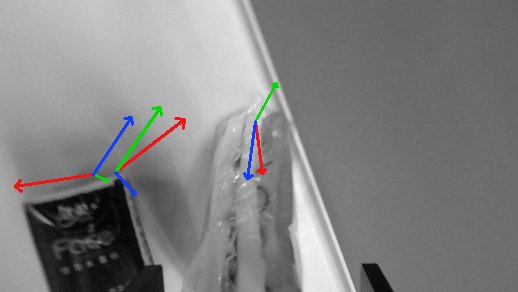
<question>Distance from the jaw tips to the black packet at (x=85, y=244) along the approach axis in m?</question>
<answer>0.043</answer>
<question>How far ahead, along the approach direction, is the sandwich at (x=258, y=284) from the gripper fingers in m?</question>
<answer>0.023</answer>
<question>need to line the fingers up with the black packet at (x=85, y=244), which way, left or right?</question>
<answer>left</answer>
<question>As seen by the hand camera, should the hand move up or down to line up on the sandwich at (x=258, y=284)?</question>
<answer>down</answer>
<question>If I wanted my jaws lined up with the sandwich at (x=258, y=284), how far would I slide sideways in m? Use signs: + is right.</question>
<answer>-0.005</answer>
